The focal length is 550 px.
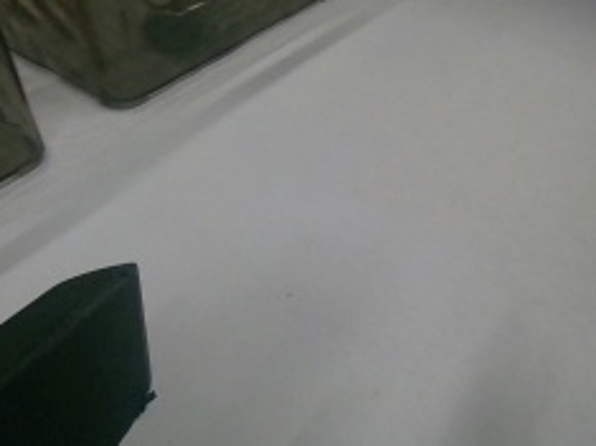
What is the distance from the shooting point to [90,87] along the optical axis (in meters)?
0.224

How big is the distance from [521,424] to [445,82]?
16.5 centimetres

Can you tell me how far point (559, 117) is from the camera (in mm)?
236

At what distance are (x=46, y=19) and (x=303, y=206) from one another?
117 mm

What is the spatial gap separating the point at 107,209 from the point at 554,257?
15.0 centimetres

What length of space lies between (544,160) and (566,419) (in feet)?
0.370

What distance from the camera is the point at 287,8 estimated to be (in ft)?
0.907

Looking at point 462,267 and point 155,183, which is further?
point 155,183

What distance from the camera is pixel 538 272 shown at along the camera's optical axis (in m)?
0.174

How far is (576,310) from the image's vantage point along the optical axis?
0.164m

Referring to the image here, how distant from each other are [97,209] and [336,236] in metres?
0.078

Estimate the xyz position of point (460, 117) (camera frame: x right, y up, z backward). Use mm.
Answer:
(70, 45, -232)

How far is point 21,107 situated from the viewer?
0.613 feet

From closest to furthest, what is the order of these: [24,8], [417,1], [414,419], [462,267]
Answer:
[414,419] → [462,267] → [24,8] → [417,1]

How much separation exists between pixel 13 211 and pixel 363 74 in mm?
151

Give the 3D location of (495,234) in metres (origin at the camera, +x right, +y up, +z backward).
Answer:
(0.069, -0.004, -0.186)

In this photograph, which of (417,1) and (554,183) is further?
(417,1)

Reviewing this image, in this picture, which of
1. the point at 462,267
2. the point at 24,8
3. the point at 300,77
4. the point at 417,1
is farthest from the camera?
the point at 417,1

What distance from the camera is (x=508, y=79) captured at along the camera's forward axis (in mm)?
256

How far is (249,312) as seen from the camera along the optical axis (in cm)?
16.1

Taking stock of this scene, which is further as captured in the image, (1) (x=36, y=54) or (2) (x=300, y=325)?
(1) (x=36, y=54)

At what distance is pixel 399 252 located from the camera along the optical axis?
7.05 inches

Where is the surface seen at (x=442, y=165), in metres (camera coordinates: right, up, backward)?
(0.056, 0.022, -0.210)
